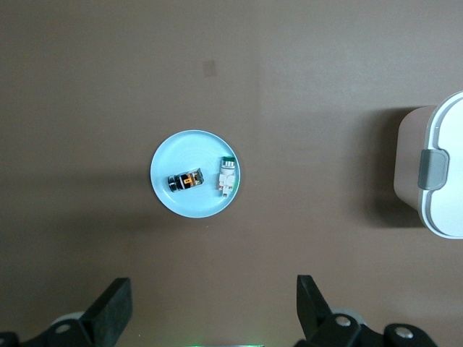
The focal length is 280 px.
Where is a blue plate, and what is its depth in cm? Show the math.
Location: (190, 150)
Edge pixels: (150, 174), (239, 174)
Span in pixels = 239 − 150 = 89 px
Actual span ≈ 18.6 cm
Distance from the camera = focal length × actual span / span in pixels = 280 × 18.6 / 89 = 58.5 cm
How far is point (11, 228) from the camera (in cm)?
62.3
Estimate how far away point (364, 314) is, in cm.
65.9
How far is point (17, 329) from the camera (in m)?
0.675
